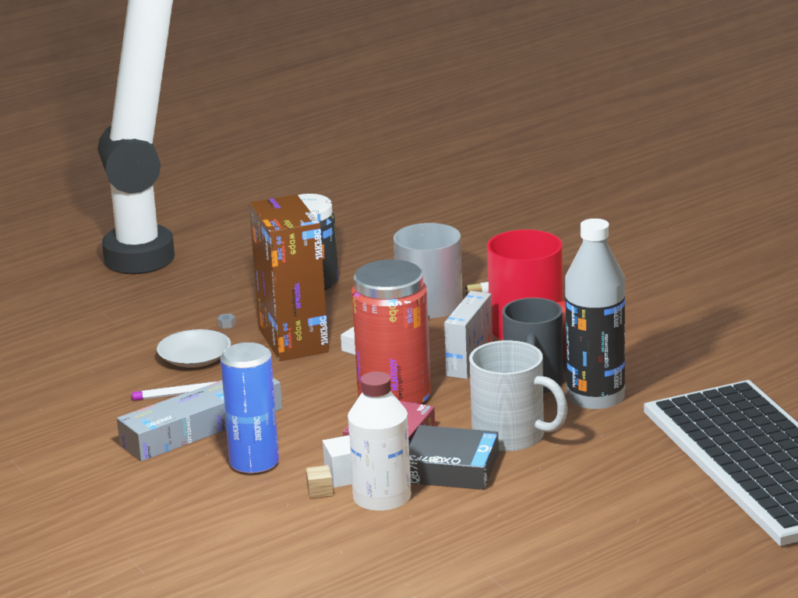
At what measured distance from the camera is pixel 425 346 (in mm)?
2441

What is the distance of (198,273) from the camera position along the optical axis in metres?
2.807

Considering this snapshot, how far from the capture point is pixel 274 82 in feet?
11.259

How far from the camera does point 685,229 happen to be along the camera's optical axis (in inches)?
112.81

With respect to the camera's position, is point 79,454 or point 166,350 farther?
point 166,350

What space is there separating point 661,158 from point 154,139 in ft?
2.422

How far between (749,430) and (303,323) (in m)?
0.541

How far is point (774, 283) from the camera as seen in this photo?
2708 millimetres

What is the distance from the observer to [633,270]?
2.759 meters

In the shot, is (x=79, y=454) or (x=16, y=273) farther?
(x=16, y=273)

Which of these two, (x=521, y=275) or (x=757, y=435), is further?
(x=521, y=275)

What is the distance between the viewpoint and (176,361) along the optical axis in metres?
2.552

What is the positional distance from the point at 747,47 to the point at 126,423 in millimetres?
1479

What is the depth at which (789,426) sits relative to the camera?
7.723 feet

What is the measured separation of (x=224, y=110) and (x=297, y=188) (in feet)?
1.115

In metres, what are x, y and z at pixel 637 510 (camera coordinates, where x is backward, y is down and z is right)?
(-2.246, 0.215, 0.242)

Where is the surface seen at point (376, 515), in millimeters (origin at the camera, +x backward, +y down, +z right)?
(-2260, 221, -23)
